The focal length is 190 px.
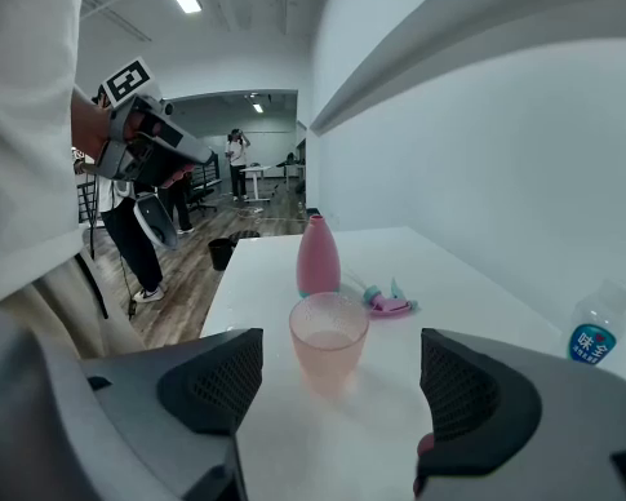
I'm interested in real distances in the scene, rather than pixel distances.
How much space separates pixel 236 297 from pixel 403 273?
36.0 cm

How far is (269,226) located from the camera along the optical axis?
117.92 inches

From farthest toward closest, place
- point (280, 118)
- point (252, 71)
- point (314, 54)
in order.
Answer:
point (280, 118) → point (252, 71) → point (314, 54)

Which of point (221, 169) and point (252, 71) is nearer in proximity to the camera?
point (252, 71)

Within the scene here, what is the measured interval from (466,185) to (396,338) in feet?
1.555

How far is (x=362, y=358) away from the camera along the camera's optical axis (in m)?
0.244

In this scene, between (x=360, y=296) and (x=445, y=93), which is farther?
(x=445, y=93)

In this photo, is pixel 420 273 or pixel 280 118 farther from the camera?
pixel 280 118

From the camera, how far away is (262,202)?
14.398 feet

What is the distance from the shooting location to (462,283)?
1.199 ft

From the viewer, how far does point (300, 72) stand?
2.544 metres

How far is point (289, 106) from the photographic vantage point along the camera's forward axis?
4.559 metres

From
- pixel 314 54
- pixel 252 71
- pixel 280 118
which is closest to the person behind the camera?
pixel 314 54

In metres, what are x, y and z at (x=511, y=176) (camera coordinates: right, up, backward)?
(0.447, 0.165, -0.295)

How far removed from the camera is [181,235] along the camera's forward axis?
8.973 feet

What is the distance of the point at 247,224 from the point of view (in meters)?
3.099

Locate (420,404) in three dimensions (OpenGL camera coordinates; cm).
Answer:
(11.6, -18.1, -17.4)

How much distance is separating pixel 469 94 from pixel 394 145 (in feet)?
1.526

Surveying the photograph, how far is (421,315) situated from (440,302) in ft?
0.195

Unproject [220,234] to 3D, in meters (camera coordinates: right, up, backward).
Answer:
(-1.343, 0.220, -2.745)

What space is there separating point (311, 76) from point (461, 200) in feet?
10.519

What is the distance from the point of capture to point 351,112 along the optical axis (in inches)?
53.50

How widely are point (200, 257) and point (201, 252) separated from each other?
0.131m
